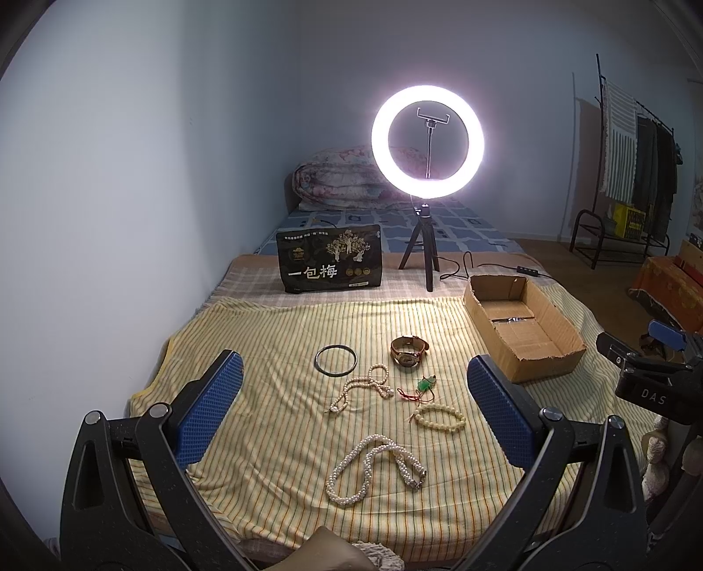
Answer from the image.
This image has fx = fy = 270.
In real life, the one that is shorter in length out of the dark snack bag at <316, 258> and the brown leather-strap wristwatch at <401, 345> is the brown leather-strap wristwatch.
Carrying the brown leather-strap wristwatch at <401, 345> to the striped cloth at <269, 458> means a horizontal move to the left in the frame.
the depth move for the striped cloth at <269, 458> to reach the dark snack bag at <316, 258>, relative to the camera, is farther
the striped cloth at <269, 458> is the destination; in depth from the camera, the brown leather-strap wristwatch at <401, 345> goes closer
To place the dark snack bag at <316, 258> at the black tripod at <423, 225>, the robot would have to move it horizontally to the right in the image.
toward the striped cloth at <269, 458>, the camera-relative depth direction for the black tripod at <423, 225>: closer
the on-screen vertical direction for getting the striped cloth at <269, 458> to the dark snack bag at <316, 258> is up
